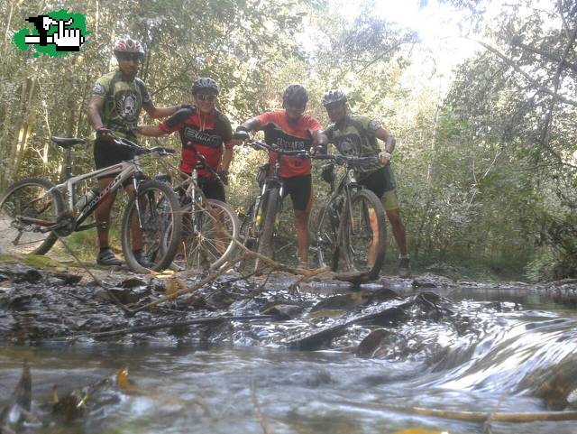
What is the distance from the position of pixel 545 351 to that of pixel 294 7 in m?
17.8

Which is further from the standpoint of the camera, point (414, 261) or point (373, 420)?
point (414, 261)

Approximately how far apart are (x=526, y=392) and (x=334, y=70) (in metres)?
14.7

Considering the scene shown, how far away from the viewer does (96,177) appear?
5.54 m

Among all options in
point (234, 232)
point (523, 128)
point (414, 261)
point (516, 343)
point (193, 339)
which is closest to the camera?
point (516, 343)

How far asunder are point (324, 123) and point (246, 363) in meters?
13.3

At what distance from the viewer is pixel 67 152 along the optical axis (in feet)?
19.2

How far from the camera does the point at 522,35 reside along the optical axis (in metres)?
10.1

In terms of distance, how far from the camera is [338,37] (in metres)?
13.3

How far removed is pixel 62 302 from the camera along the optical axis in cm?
282

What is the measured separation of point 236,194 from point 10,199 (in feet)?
26.1

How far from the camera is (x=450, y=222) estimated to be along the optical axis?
13898 millimetres

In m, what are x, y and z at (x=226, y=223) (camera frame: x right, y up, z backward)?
(-0.61, -0.06, -5.43)

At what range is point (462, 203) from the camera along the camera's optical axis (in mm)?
14133

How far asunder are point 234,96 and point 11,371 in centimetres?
926

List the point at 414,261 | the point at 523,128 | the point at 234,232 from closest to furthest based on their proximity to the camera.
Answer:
the point at 234,232, the point at 523,128, the point at 414,261

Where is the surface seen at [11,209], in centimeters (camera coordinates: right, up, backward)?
(-297, 8, -587)

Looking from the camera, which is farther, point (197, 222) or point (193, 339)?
point (197, 222)

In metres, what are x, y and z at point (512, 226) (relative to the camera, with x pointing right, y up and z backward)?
(5.72, -0.25, -14.00)

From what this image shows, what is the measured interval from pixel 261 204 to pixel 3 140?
765 cm

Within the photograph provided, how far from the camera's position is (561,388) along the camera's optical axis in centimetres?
144

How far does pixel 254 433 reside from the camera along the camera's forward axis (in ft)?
3.68

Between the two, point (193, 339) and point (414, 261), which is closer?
point (193, 339)
